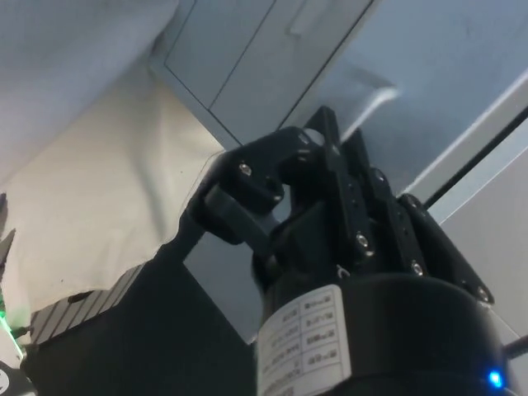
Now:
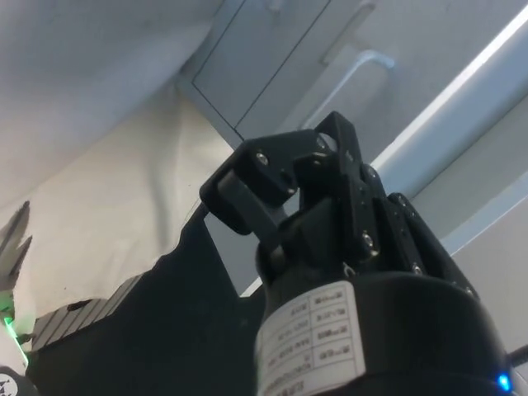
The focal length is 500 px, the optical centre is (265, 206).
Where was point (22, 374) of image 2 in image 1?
[16, 367]
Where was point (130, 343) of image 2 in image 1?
[137, 333]
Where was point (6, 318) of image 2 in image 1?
[0, 312]
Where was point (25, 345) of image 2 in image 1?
[21, 338]
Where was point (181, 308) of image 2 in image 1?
[187, 296]
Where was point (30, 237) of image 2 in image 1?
[14, 230]
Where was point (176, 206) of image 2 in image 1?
[169, 194]
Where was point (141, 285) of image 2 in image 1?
[144, 274]
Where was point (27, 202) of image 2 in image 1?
[4, 194]
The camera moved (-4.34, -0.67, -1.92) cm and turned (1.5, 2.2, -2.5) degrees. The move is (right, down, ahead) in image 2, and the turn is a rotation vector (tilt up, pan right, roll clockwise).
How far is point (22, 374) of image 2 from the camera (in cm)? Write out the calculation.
Match in image 1: (16, 367)
Lens distortion: small
With the camera's turn undone = (16, 367) rotated by (-1.5, -2.2, 2.5) degrees = (-18, 373)
Parallax in x = -18 - 22 = -40 px
Pixels from centre = -18 - 265 = -283 px
Depth = (focal length * move right - pixels from centre * move ahead) / parallax = (500 * (-4.34) - (-283) * (-1.92)) / (-40) = (-2170 - 543.36) / (-40) = -2713.36 / (-40) = 67.8 cm
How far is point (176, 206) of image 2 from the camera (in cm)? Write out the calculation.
Match in image 1: (169, 194)
Lens distortion: small
With the camera's turn undone = (169, 194) rotated by (-1.5, -2.2, 2.5) degrees = (149, 202)
Parallax in x = 149 - 176 = -27 px
Pixels from centre = 149 - 265 = -116 px
Depth = (focal length * move right - pixels from centre * move ahead) / parallax = (500 * (-4.34) - (-116) * (-1.92)) / (-27) = (-2170 - 222.72) / (-27) = -2392.72 / (-27) = 88.6 cm
